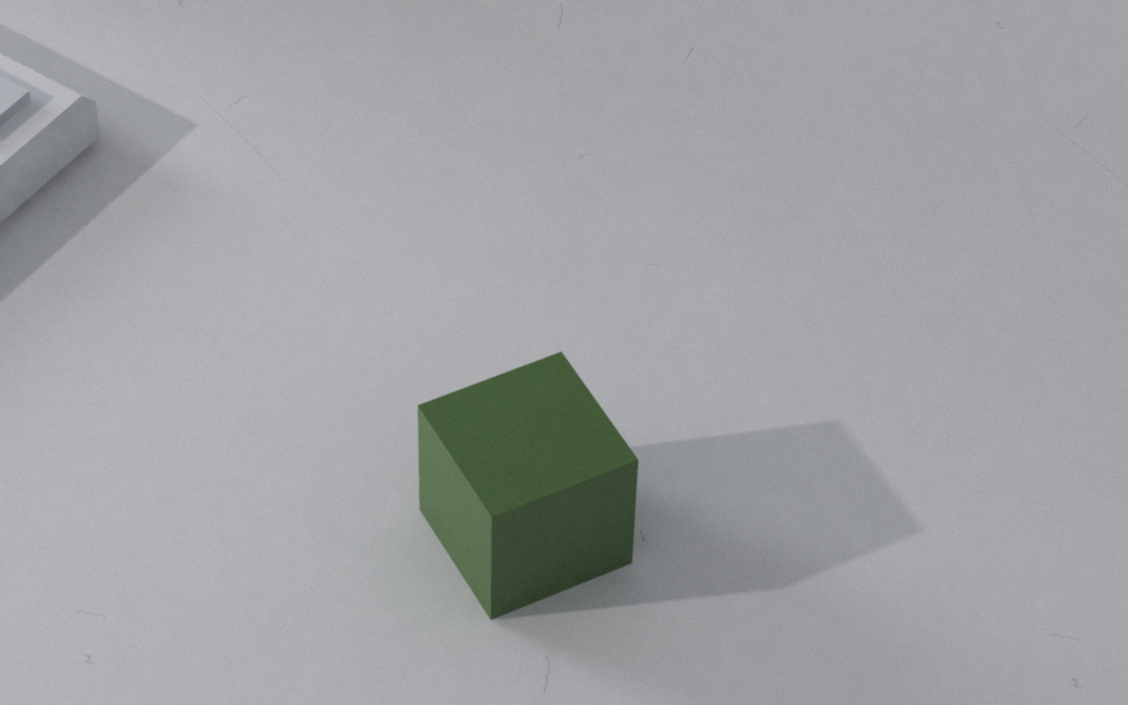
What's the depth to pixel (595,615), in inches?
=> 24
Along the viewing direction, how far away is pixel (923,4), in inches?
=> 28
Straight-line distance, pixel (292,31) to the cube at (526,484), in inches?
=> 7
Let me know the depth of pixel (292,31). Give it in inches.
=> 28
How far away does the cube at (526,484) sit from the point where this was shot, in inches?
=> 23
